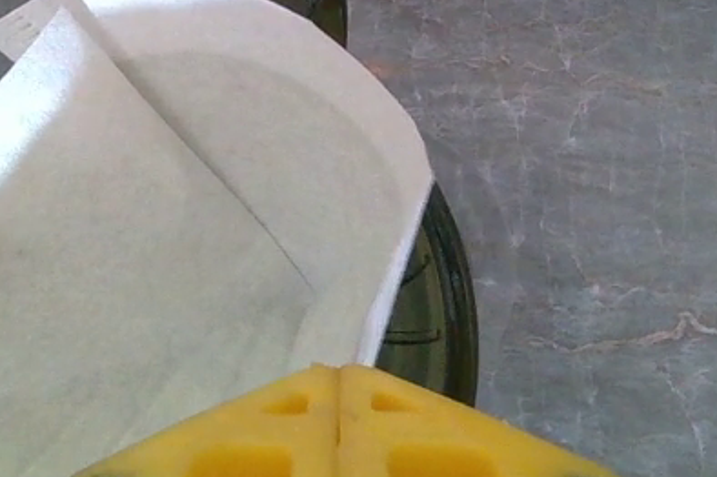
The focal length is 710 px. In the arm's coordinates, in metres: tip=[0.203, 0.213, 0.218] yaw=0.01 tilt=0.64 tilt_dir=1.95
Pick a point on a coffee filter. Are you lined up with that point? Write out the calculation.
Coffee filter: at (191, 197)
Spot straight below the gripper: (474, 287)
Offset right in the picture ≈ -0.039 m
Offset up in the picture ≈ 0.028 m
Picture right, in the arm's axes = (cos(yaw), sin(yaw)) = (cos(0.01), sin(0.01)) = (1.000, 0.010)
Picture up, in the arm's axes = (-sin(yaw), cos(yaw)) = (-0.010, 1.000)
Move = offset right * picture right + offset up * picture up = -0.039 * (1.000, 0.010) + 0.028 * (-0.010, 1.000) = (-0.039, 0.028) m
New position = tip + move = (0.203, 0.213) + (-0.039, 0.028) = (0.164, 0.241) m
Distance to move = sqrt((-0.039)^2 + 0.028^2) = 0.048 m
Lined up (within 0.02 m)? 0.048 >= 0.02, so no
